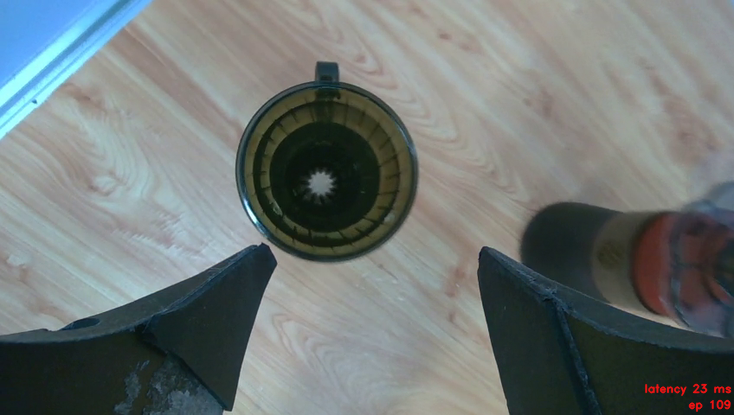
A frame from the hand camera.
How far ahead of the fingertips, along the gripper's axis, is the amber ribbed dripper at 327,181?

Looks like 12.4 centimeters.

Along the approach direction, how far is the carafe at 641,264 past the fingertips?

Roughly 3.7 centimeters ahead of the tips.

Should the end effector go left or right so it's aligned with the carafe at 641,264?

Easy: right.

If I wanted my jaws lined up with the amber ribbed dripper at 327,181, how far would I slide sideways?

About 3.6 centimeters to the left, I think.

